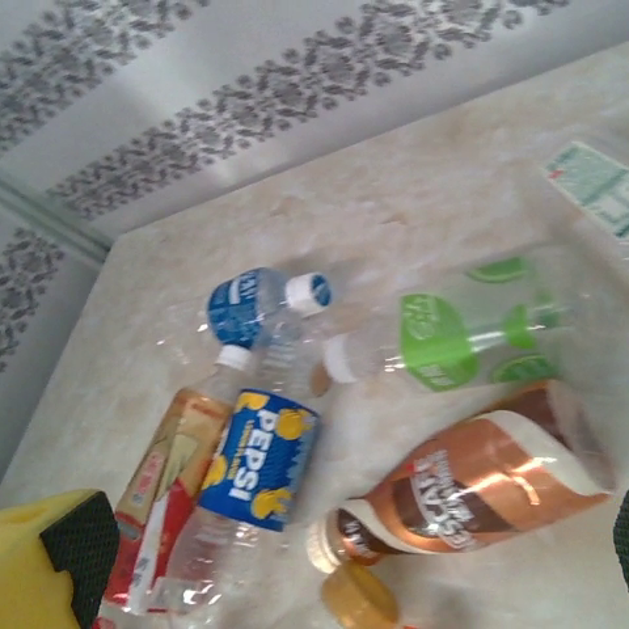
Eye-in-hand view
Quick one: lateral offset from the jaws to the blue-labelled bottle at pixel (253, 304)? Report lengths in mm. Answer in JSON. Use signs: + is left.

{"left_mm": 82}

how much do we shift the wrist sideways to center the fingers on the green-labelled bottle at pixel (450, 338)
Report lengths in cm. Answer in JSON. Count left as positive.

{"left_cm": -4.4}

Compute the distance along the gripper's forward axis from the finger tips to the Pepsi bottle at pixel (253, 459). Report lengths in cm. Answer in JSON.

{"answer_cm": 17.4}

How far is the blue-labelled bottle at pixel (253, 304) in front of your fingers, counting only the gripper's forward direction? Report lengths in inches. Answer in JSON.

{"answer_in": 11.1}

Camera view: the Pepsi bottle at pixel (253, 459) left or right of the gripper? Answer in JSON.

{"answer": "left"}

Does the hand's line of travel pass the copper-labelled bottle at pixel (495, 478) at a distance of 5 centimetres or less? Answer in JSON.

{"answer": false}

